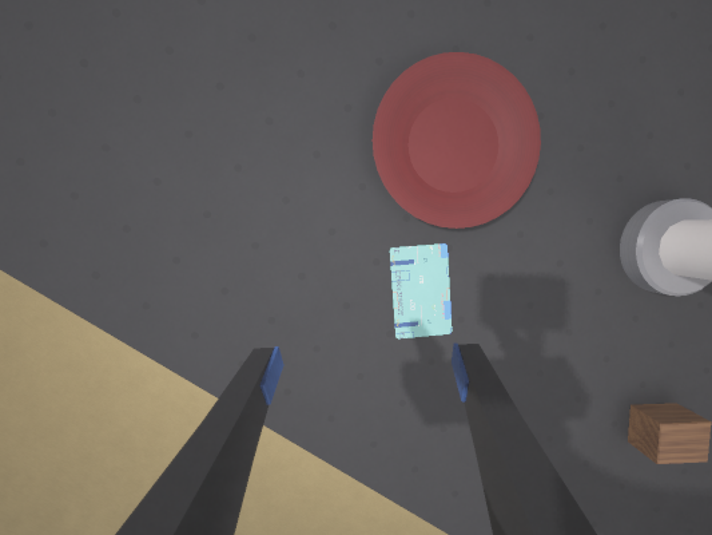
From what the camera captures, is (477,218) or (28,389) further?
(28,389)

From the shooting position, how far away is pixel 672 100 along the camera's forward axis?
25.0 centimetres

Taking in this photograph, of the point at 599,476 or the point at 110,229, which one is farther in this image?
the point at 599,476

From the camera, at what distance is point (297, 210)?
0.875ft

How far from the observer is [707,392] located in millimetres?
286

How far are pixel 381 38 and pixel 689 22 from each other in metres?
0.288

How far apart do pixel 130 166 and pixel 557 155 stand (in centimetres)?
38.0

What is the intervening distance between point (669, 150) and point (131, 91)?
48.8 centimetres

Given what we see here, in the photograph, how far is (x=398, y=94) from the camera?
0.240 m

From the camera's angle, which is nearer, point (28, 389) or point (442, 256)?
point (442, 256)

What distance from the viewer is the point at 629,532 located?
306 millimetres

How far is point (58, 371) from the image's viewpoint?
3.318ft

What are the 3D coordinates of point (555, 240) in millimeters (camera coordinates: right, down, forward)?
(190, -28, 268)

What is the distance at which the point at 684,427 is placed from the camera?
0.258m

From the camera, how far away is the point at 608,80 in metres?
0.248

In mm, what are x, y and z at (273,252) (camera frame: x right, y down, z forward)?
(-73, -17, 272)

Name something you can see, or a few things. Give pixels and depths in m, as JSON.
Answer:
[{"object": "block", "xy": [669, 434], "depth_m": 0.258}, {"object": "card", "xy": [421, 290], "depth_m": 0.274}, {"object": "plate", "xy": [456, 139], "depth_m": 0.253}]

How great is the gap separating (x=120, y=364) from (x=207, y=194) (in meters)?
1.023
